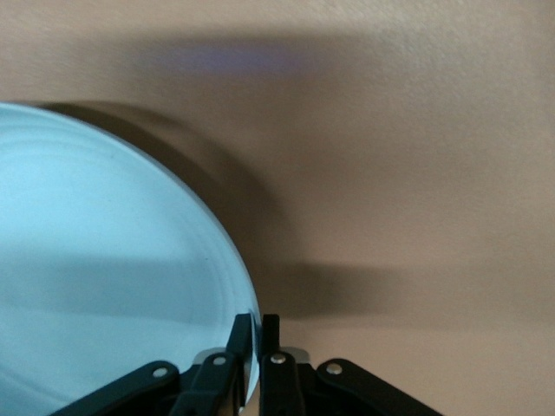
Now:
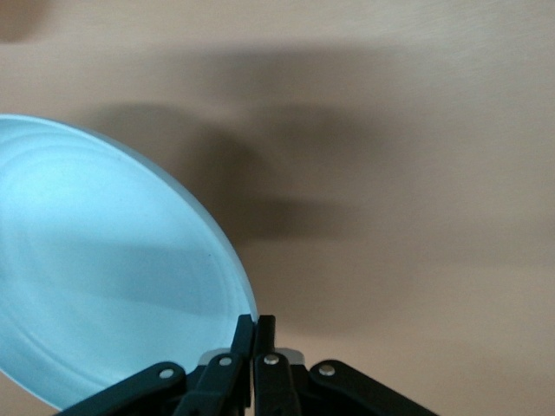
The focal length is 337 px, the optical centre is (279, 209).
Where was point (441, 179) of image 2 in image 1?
[338, 242]
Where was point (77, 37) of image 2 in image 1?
out of view
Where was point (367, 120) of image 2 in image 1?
[218, 157]
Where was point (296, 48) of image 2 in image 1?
[90, 46]
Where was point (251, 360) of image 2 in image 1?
on the gripper
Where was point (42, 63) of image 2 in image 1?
out of view
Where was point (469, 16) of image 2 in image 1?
out of view
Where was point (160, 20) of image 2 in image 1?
out of view
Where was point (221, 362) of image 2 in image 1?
on the gripper
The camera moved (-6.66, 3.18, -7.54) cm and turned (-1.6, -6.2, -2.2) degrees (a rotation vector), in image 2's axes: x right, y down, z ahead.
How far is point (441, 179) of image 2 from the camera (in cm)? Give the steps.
Same point in image 1: (338, 242)
Lens distortion: small
Without the rotation = (338, 242) rotated by (1.6, 6.2, 2.2) degrees = (375, 236)
Parallax in x = 375 - 441 = -66 px
Pixels from centre = 375 - 279 = 96 px
Depth = (focal length * move right - pixels from centre * move ahead) / parallax = (337 * (-6.66) - 96 * (-7.54)) / (-66) = (-2244.42 - (-723.84)) / (-66) = -1520.58 / (-66) = 23.0 cm
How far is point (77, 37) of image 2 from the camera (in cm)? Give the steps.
Same point in image 1: out of view, so can't triangulate
Estimated depth: about 23.4 cm
